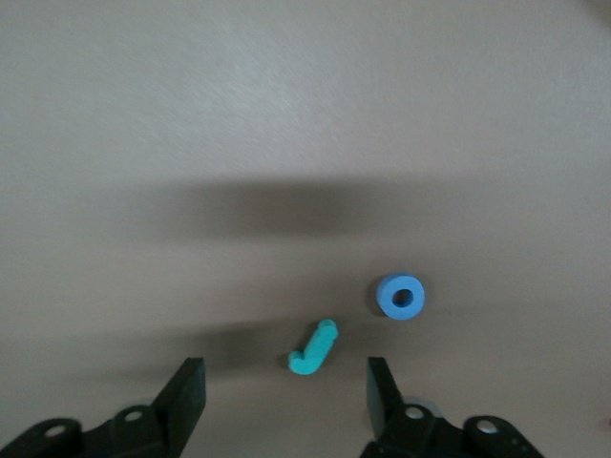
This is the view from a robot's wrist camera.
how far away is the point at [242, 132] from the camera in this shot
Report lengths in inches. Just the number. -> 7.1
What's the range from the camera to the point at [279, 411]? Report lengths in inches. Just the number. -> 8.4
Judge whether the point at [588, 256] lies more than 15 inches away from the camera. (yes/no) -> no
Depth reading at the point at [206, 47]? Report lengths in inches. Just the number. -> 6.7
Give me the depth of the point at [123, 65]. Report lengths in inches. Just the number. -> 6.7
